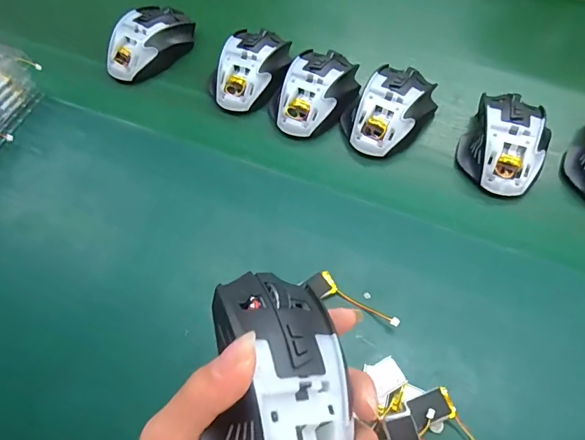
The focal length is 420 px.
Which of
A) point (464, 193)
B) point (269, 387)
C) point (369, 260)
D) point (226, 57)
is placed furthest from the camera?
point (226, 57)

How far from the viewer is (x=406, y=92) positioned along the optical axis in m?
0.406

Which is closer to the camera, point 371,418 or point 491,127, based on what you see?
point 371,418

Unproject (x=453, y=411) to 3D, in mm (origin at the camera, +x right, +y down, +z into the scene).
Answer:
(105, 126, 277)

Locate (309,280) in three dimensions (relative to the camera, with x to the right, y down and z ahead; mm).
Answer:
(14, 48, 334)

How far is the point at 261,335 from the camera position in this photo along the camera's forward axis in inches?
7.67

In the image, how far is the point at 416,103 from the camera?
0.406 m

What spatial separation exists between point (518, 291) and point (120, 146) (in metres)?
0.389

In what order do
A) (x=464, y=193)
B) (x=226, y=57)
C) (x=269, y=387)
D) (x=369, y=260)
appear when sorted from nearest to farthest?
(x=269, y=387)
(x=369, y=260)
(x=464, y=193)
(x=226, y=57)

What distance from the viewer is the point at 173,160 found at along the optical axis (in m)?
0.418

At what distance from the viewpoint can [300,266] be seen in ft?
1.130

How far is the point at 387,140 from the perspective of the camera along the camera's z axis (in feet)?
1.319

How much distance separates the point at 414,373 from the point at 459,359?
35 mm

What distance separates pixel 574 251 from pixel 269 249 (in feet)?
0.855

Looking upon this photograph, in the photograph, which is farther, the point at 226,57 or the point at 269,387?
the point at 226,57

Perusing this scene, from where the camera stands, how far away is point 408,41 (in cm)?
67.0

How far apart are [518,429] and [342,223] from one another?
0.196 meters

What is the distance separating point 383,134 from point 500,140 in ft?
0.337

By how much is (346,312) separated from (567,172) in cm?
28.6

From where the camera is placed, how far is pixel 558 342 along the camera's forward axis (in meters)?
0.319

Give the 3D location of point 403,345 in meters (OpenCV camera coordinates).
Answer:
(0.084, 0.094, 0.318)

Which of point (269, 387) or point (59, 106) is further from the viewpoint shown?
point (59, 106)

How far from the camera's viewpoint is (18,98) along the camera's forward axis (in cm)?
44.3
